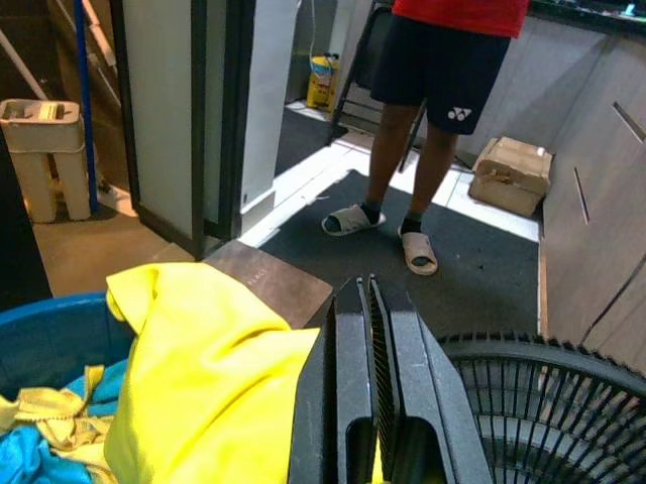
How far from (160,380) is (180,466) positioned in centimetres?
6.3

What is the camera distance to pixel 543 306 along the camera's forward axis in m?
1.267

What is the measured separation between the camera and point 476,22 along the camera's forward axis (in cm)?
100.0

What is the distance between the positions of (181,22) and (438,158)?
80.0 cm

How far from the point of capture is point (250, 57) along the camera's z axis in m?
1.009

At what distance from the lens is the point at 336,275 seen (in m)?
1.250

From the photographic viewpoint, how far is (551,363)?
0.280 meters

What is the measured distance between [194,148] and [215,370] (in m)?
0.812

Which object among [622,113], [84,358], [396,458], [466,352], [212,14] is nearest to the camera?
[396,458]

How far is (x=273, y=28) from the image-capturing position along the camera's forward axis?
105.6 centimetres

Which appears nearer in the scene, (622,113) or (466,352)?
(466,352)

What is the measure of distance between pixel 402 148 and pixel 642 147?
62.6cm

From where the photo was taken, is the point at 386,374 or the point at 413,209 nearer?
the point at 386,374

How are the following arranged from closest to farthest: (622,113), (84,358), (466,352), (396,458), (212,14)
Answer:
(396,458) → (466,352) → (84,358) → (212,14) → (622,113)

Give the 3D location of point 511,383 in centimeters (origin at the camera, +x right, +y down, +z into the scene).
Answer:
(13.9, 10.6, 30.0)

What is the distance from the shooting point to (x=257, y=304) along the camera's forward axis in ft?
1.229

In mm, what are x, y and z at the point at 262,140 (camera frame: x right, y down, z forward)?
(-180, -301, 1238)

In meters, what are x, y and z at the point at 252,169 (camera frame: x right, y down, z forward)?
(-0.213, -0.214, 1.251)

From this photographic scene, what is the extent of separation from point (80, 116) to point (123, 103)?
0.667 ft

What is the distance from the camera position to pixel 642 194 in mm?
911

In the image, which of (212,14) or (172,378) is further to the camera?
(212,14)

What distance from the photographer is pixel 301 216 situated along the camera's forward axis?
1480 mm

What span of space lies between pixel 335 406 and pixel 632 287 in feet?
3.125
